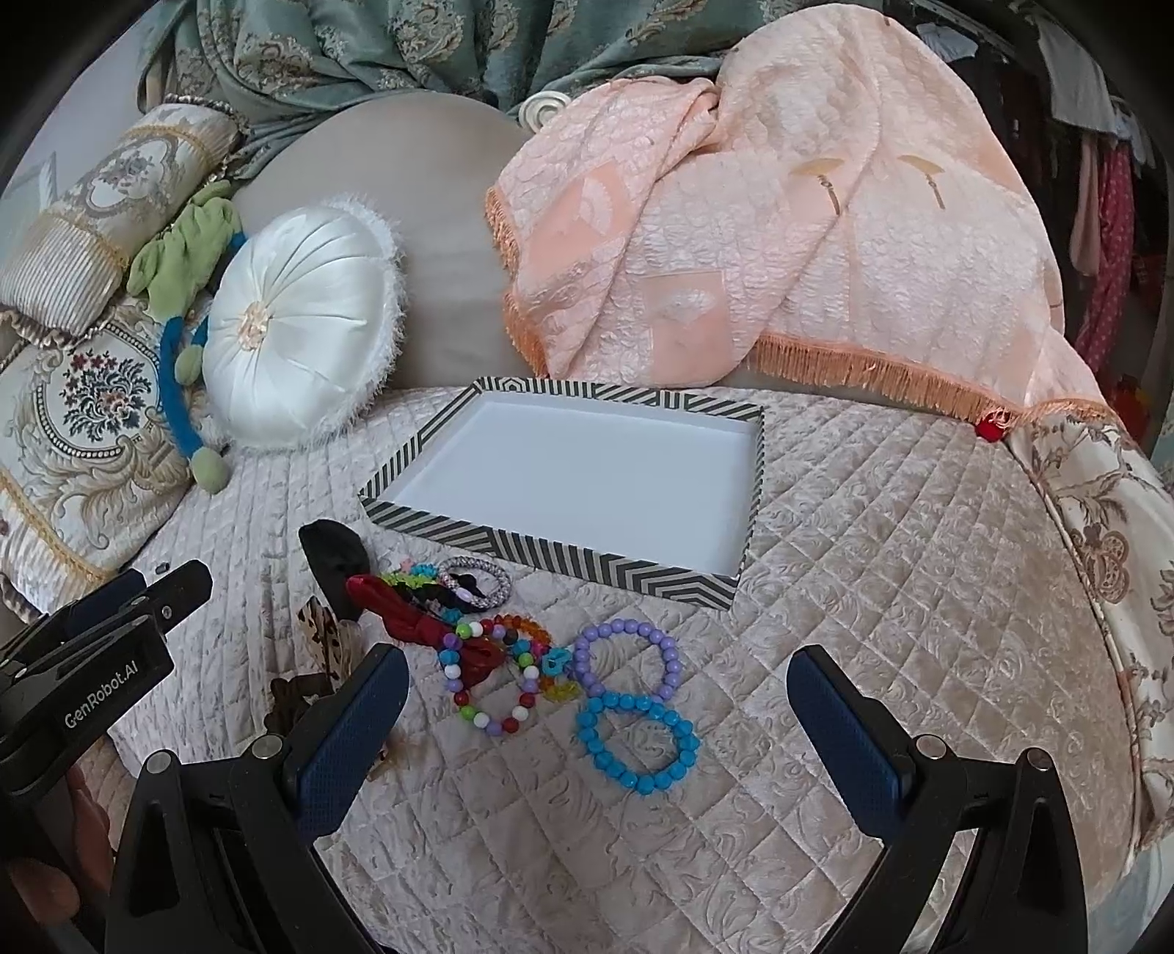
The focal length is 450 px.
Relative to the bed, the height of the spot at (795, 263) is 16.8cm.
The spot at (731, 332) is 8.0cm above the bed.
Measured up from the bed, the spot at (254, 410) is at 7.5cm.
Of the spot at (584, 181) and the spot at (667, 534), the spot at (584, 181) is higher.
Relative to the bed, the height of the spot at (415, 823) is 0.0cm.
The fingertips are 13.9cm off the bed.
